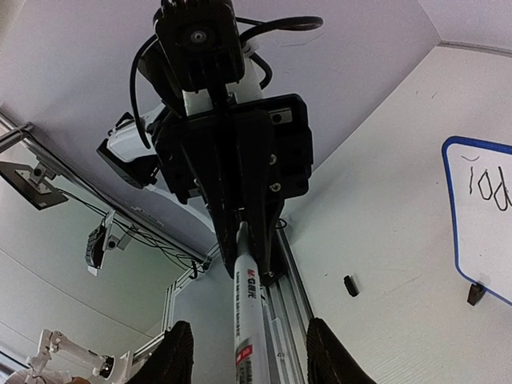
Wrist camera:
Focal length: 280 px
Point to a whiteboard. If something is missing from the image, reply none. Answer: (473, 240)
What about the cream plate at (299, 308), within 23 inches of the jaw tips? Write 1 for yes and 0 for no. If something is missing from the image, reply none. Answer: none
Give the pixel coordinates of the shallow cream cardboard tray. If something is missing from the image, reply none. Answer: none
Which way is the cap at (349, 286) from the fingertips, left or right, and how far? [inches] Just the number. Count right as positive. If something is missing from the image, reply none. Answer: 6.9
